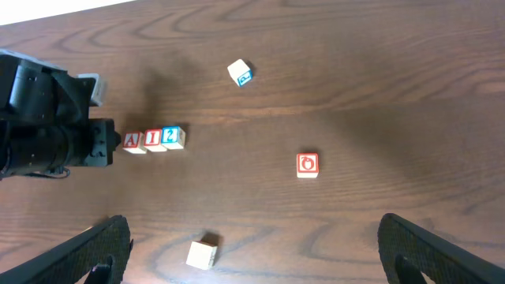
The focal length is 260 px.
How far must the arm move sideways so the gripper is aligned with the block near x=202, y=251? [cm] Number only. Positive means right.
-6.8

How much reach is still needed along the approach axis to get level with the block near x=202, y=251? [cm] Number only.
18.8

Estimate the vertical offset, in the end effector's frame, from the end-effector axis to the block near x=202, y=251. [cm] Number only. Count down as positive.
21.7

